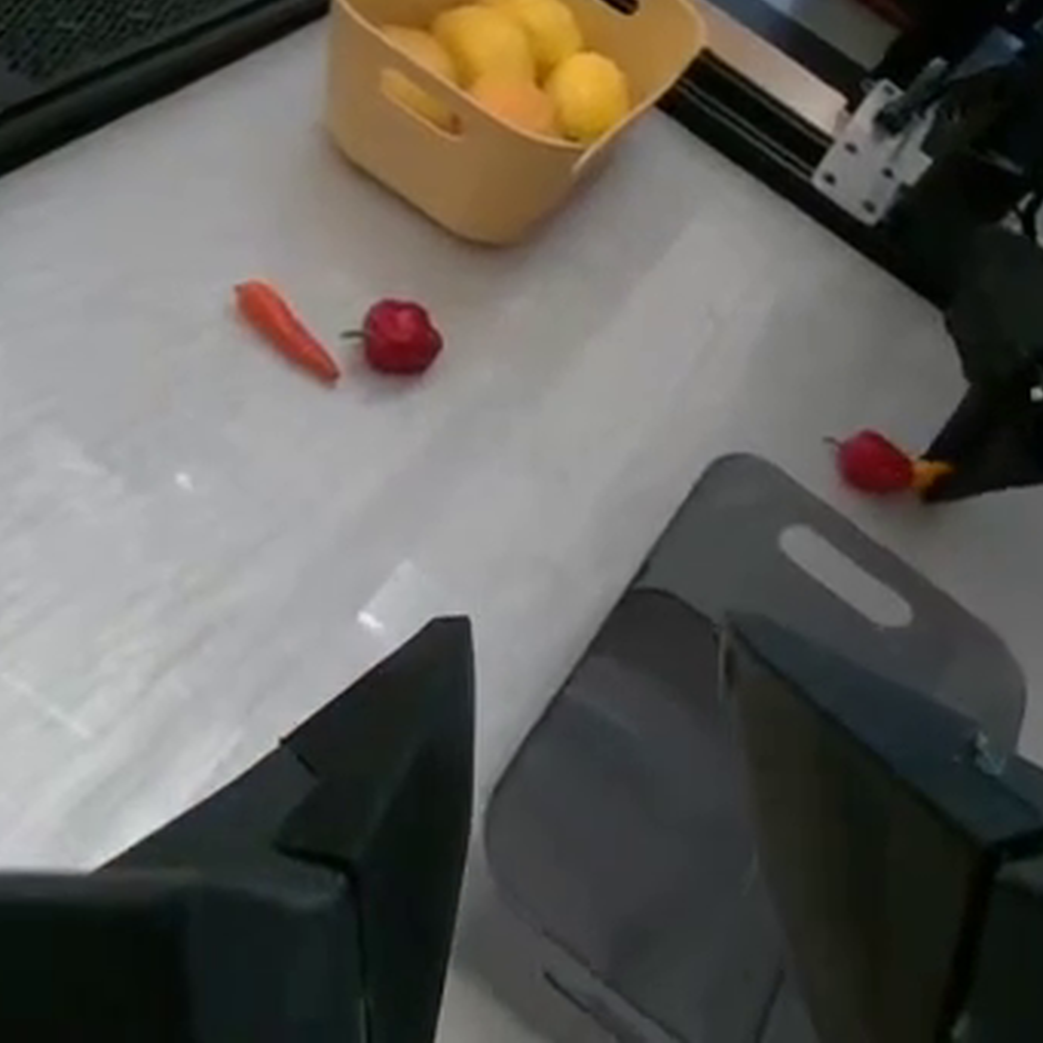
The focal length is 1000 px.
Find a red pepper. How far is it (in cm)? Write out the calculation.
Pixel: (402, 337)
Edge pixels: (371, 311), (427, 368)
Span in pixels = sqrt((427 - 371)^2 + (368 - 311)^2) = 80 px
Physical span: about 3.4 cm
Distance = focal length * physical span / span in pixels = 1000 * 3.4 / 80 = 42.5 cm
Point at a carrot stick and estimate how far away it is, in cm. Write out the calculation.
Pixel: (258, 298)
Edge pixels: (241, 285), (334, 378)
Span in pixels = sqrt((334 - 241)^2 + (378 - 285)^2) = 132 px
Physical span: about 5.7 cm
Distance = focal length * physical span / span in pixels = 1000 * 5.7 / 132 = 43.2 cm
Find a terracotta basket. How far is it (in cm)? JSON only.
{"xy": [487, 175], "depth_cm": 45.7}
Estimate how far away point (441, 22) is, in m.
0.543
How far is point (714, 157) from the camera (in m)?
0.631
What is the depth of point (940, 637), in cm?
36.8
